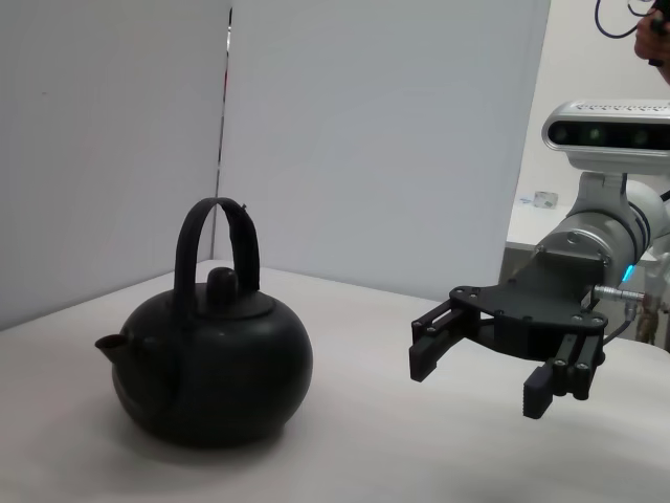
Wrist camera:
Seen from the camera, point (108,287) lies at a depth of 0.708 m.
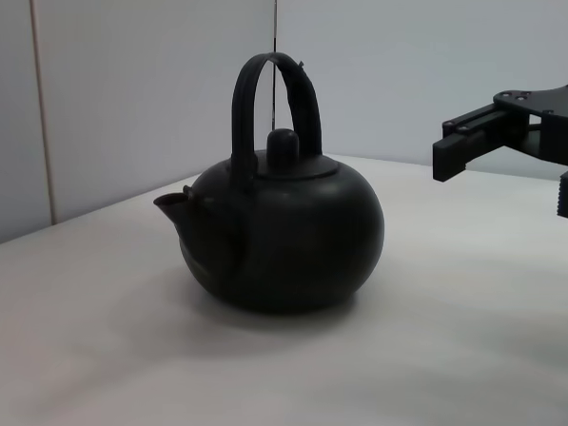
Seen from the camera, point (342,270) lies at a depth of 0.345 m.
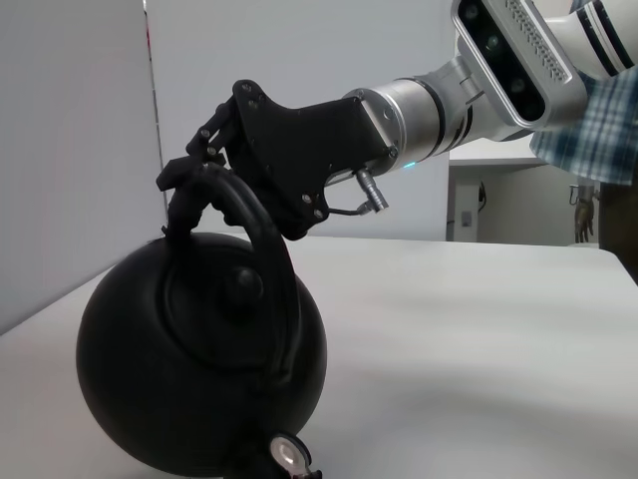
Seen from the camera, point (22,227) lies at a depth of 0.605 m.
